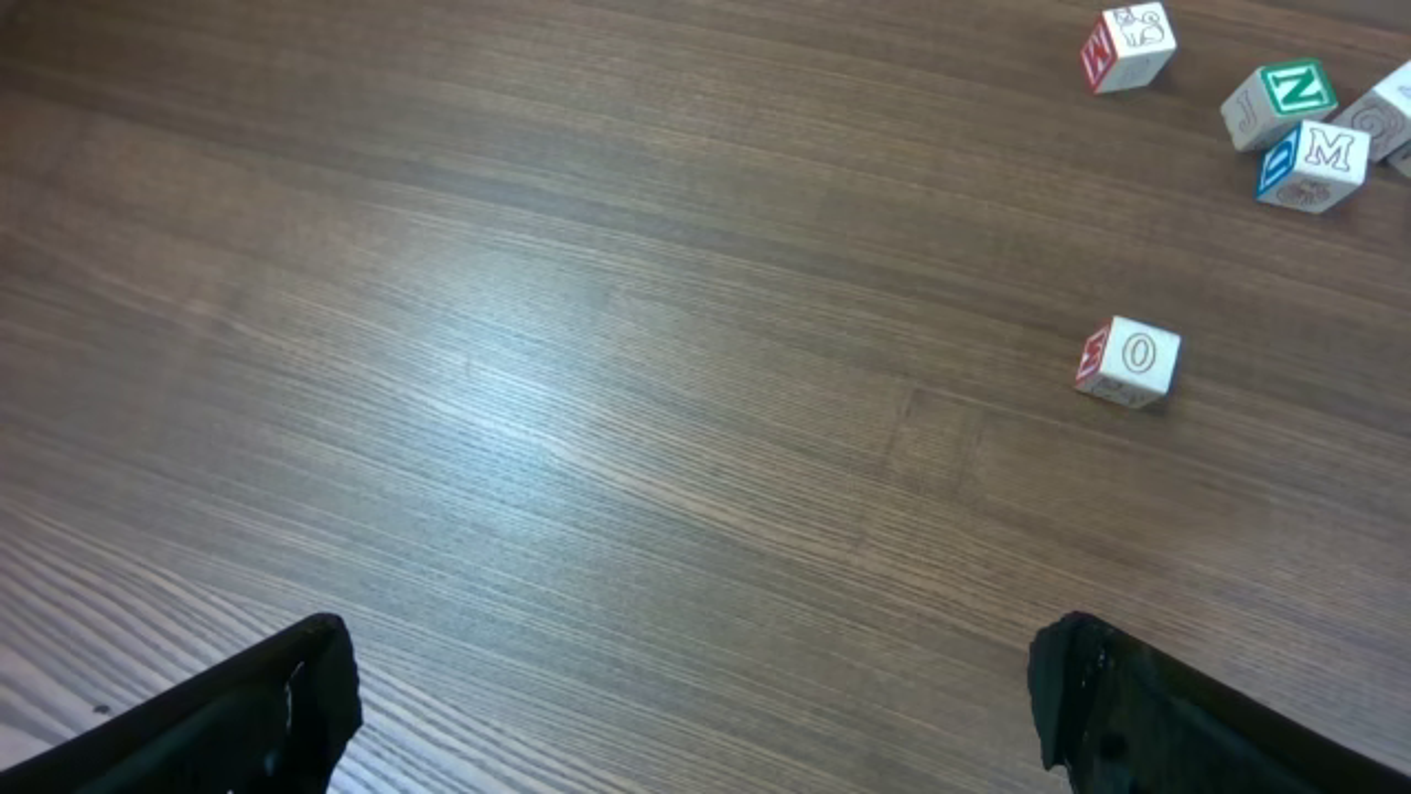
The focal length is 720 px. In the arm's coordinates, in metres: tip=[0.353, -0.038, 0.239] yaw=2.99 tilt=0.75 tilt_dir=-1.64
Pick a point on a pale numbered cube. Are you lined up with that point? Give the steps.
Pale numbered cube: at (1315, 162)
Where the gripper would land, going straight down: (744, 627)
Offset right in the image ≈ 0.287 m
Offset up in the image ≈ 0.223 m
Image right, in the arm's axes = (cos(yaw), sin(yaw)) = (cos(2.99), sin(2.99)) = (-0.989, 0.151)
Image up, in the arm's axes = (-sin(yaw), cos(yaw)) = (-0.151, -0.989)
Move = offset right × image right + offset up × image up = 0.287 × (-0.989, 0.151) + 0.223 × (-0.151, -0.989) = (-0.318, -0.177) m
Goal = tip + move = (0.353, -0.038) + (-0.318, -0.177) = (0.035, -0.215) m
Distance to move = √((-0.318)² + (-0.177)²) = 0.364 m
Lined up (within 0.02 m)? 0.364 ≥ 0.02, so no
